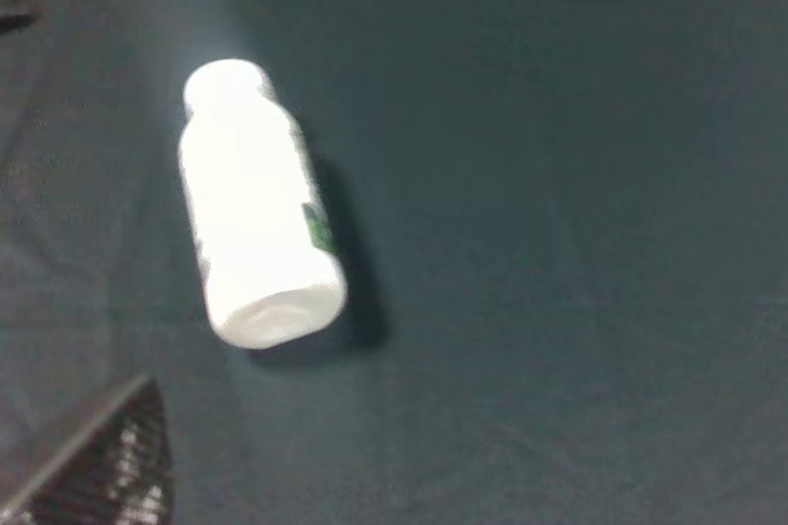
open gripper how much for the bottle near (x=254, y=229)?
2.3in
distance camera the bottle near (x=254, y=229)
15.6in
